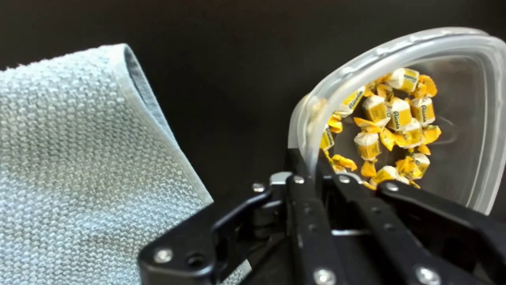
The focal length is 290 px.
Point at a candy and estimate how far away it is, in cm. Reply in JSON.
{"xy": [399, 114], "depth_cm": 20.1}
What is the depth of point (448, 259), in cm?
10.3
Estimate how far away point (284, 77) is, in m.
0.201
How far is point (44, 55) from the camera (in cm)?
15.9
